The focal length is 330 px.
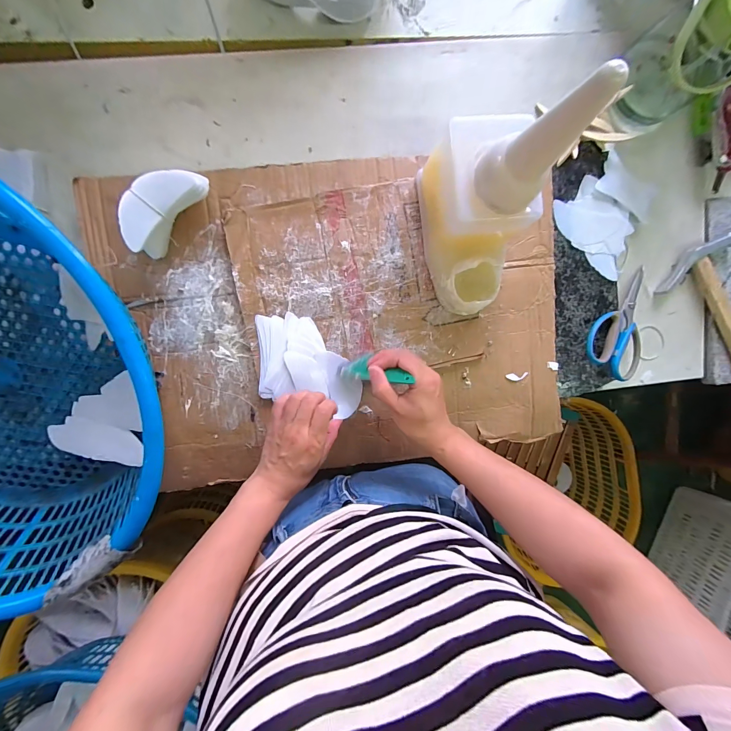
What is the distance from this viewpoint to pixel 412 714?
17.7 centimetres

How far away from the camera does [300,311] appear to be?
462 millimetres

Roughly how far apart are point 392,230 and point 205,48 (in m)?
0.37

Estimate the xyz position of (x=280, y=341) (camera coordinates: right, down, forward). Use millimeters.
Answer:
(-118, -33, 460)

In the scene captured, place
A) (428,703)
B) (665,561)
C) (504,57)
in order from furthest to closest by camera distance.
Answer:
(665,561)
(504,57)
(428,703)

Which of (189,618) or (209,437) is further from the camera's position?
(209,437)

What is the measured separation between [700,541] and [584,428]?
56.9 centimetres

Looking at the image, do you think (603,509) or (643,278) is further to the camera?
(603,509)

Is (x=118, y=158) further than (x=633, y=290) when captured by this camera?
No

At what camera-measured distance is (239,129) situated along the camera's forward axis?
0.47 meters

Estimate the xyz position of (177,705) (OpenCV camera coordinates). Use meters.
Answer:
(-0.151, 0.272, 0.265)

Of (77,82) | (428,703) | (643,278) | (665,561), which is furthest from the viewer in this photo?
(665,561)

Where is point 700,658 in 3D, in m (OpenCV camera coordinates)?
(0.230, 0.201, 0.227)

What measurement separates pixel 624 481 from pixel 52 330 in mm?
1453

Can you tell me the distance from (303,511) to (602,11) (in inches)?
33.18

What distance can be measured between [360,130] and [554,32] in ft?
1.10

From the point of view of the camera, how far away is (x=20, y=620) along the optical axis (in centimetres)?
67.8

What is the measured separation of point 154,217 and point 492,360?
19.30 inches

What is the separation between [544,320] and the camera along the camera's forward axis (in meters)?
0.50

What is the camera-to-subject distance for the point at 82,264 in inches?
11.64

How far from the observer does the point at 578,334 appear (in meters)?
0.52

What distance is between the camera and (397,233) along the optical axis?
0.47m

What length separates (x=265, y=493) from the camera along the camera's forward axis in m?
0.37
